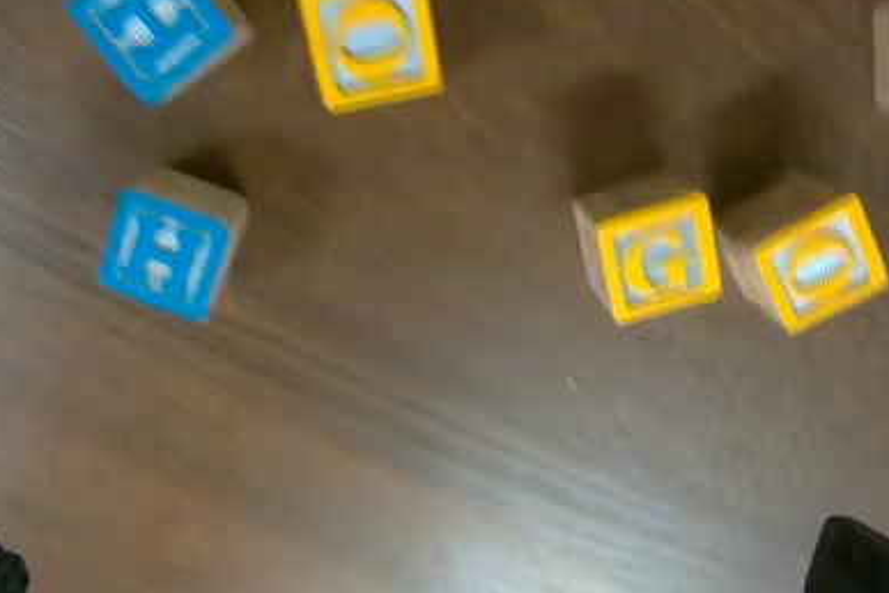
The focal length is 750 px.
With x set to the yellow block seen at 818,263's center column, would img[:, :x] contain the cube seen at 180,219's center?
yes
Does nudging the cube seen at 180,219 toward the right edge of the picture mean closing in on the yellow block seen at 818,263 sideways?
yes
